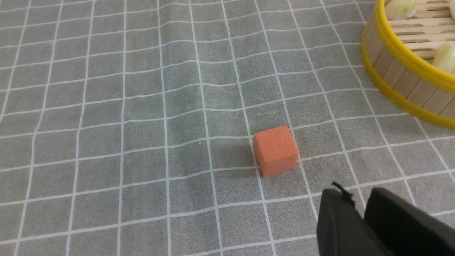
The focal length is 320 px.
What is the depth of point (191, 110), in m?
0.375
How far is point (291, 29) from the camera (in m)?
0.446
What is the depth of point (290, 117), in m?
0.370
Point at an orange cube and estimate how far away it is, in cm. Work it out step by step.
Position in the image: (274, 145)
Edge pixels: (269, 129), (282, 172)
Size in pixels = sqrt((282 - 269)**2 + (172 - 129)**2) = 45 px
Actual size ~ 4.7 cm
Depth = focal length * actual size / size in pixels = 320 * 4.7 / 45 = 33.4 cm
